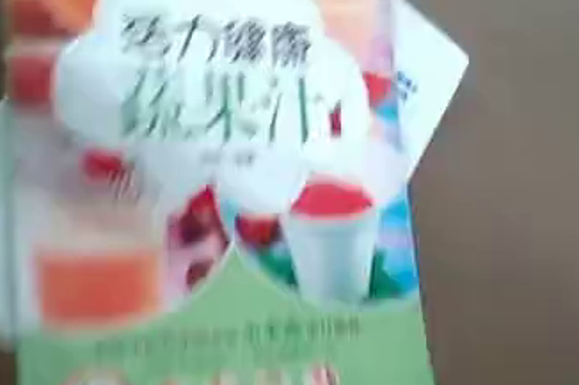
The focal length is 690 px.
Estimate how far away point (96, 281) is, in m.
0.263
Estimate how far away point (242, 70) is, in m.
0.298
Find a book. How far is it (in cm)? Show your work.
Position in the image: (215, 272)
Edges: (9, 185), (403, 146)
Size in pixels = sqrt((403 - 9)^2 + (185 - 146)^2) = 396 px
Physical size: about 17.7 cm
Distance = focal length * physical size / size in pixels = 690 * 17.7 / 396 = 30.8 cm
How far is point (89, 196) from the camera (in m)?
0.268
